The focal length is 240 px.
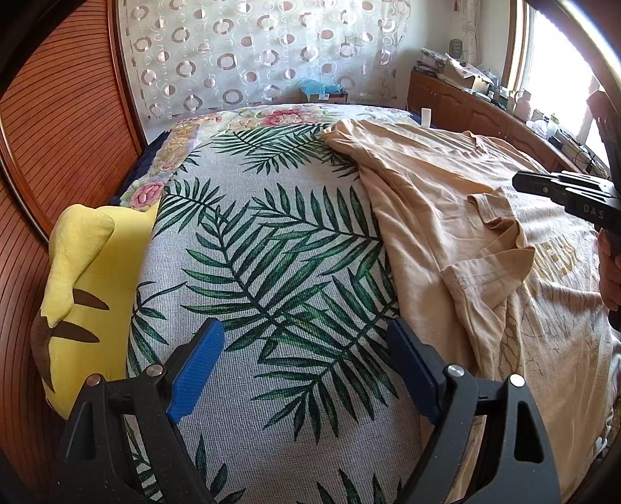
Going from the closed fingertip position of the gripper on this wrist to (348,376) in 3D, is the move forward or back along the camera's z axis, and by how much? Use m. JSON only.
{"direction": "back", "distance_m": 0.028}

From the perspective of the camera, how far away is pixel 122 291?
263 millimetres

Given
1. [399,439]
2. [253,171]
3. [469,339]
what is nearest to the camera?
[399,439]

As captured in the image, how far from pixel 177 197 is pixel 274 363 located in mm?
156

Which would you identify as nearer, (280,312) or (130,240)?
(280,312)

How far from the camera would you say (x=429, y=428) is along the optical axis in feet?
0.256

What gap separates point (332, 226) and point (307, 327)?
0.241 feet

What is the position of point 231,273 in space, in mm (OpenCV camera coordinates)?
(-43, 8, 137)

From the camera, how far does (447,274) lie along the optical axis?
0.124 meters

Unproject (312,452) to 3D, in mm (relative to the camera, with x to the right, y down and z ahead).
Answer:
(4, 83, 79)

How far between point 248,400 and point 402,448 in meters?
0.075

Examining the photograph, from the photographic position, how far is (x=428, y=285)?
12.5 cm

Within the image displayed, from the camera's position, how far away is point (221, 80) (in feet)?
4.277

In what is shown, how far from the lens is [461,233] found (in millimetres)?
151

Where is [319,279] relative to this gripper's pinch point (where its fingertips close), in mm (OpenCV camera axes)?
(9, -24, 5)

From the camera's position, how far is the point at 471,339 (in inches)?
3.98

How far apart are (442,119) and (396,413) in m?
1.983

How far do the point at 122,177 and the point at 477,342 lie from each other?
1.051m

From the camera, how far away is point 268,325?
118 mm

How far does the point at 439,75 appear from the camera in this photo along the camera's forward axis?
3.904 ft

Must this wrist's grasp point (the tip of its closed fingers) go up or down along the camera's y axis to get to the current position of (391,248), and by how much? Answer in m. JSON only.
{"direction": "up", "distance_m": 0.043}

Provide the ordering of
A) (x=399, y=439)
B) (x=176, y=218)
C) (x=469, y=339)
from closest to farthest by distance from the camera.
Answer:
(x=399, y=439), (x=469, y=339), (x=176, y=218)

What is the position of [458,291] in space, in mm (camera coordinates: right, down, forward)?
(88, 18, 116)

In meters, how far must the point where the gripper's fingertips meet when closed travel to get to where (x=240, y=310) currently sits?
0.036

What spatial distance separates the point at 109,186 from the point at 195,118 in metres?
0.571

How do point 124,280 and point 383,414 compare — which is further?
point 124,280

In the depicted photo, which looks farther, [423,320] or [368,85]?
[368,85]
